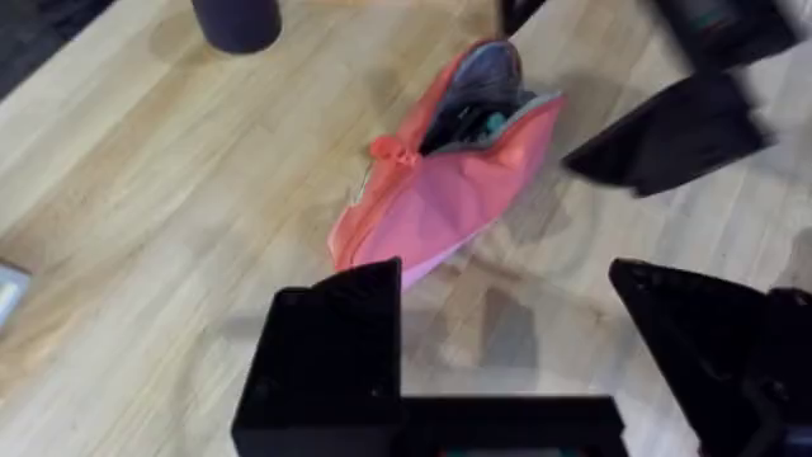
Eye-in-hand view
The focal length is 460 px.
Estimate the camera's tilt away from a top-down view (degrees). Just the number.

19

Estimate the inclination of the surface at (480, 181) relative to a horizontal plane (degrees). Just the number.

49

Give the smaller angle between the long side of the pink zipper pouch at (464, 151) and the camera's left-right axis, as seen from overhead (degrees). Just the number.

49

